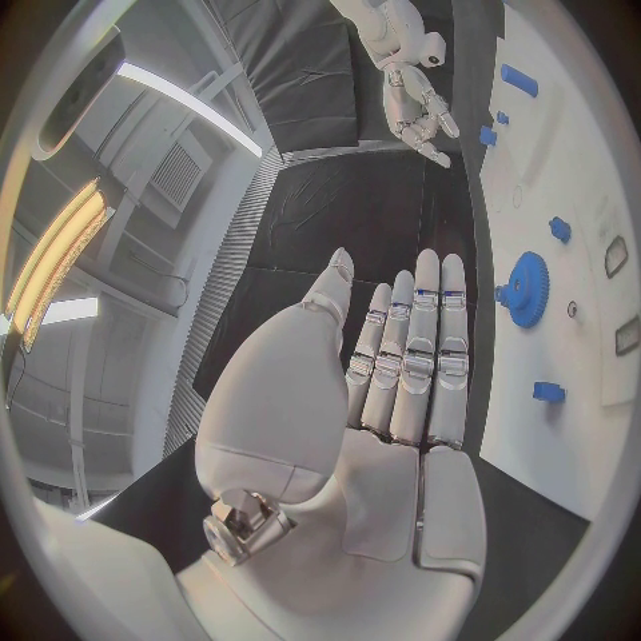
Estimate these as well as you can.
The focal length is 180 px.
[INFO] point (286, 243) distance to camera: 99.8 cm
[INFO] lens-to-point (350, 196) distance: 87.7 cm
[INFO] point (301, 226) distance from lens: 98.1 cm
[INFO] Distance (point (279, 233), point (350, 196)): 46.1 cm
[INFO] nearer the camera, point (179, 430) or point (433, 238): point (433, 238)
[INFO] point (279, 233) vs point (355, 194) nearer: point (355, 194)
